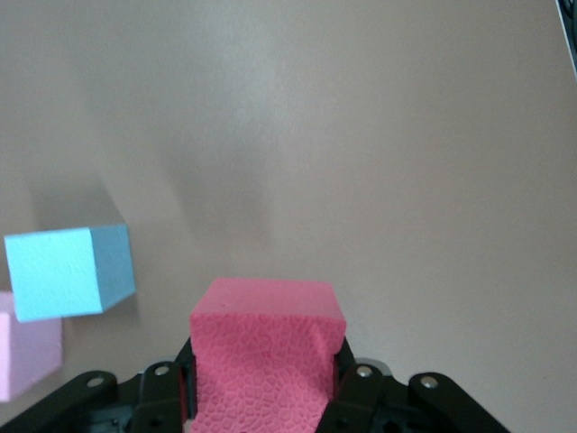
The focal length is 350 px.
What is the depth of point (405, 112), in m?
0.305
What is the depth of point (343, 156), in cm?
30.6
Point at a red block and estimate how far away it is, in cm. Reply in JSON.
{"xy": [266, 353], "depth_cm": 12.7}
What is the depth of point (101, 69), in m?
0.292
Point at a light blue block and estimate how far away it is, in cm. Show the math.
Position in the image: (68, 271)
Endpoints: (66, 229), (75, 315)
Size in the image = sqrt((75 - 66)^2 + (315 - 229)^2) = 86 px
Real size: about 6.1 cm
Depth = focal length * real size / size in the image = 350 * 6.1 / 86 = 24.8 cm
